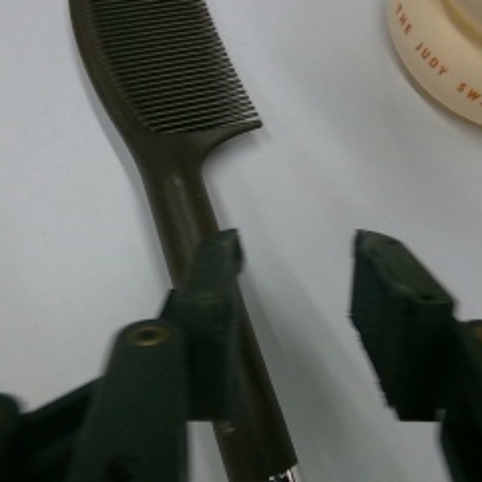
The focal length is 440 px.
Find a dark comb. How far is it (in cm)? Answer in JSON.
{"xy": [173, 97], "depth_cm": 15.5}
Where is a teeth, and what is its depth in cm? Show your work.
Position in the image: (165, 57)
Edge pixels: (120, 86), (218, 39)
Apparent size = sqrt((218 - 120)**2 + (86 - 39)**2) = 109 px
True size ~ 4.2 cm
Distance = focal length * true size / apparent size = 440 * 4.2 / 109 = 17.0 cm
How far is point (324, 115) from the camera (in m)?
0.16
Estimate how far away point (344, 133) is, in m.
0.16
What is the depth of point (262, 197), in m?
0.15
